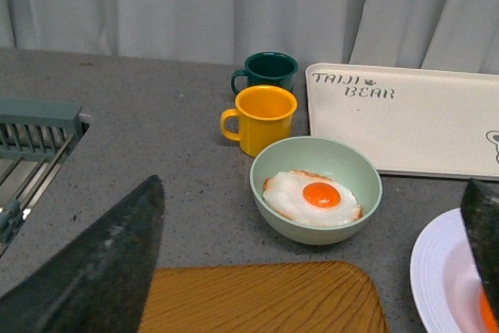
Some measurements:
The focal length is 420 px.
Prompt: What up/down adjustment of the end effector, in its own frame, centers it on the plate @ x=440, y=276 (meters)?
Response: 0.25 down

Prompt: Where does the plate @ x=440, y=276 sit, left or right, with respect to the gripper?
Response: right

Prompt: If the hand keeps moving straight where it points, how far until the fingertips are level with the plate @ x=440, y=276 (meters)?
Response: 0.18

